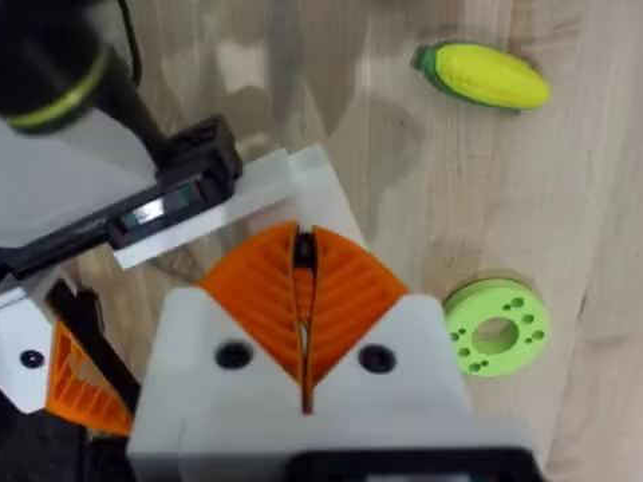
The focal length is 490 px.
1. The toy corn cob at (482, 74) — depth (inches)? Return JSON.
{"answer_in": 12.3}
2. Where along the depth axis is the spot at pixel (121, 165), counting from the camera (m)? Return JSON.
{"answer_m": 0.142}
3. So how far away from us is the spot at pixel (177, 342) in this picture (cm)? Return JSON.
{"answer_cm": 14.0}
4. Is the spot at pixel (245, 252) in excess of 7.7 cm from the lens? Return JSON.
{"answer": true}
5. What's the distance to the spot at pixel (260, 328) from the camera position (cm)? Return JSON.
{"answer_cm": 15.3}
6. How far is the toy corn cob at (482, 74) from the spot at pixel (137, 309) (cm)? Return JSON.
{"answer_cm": 31.9}
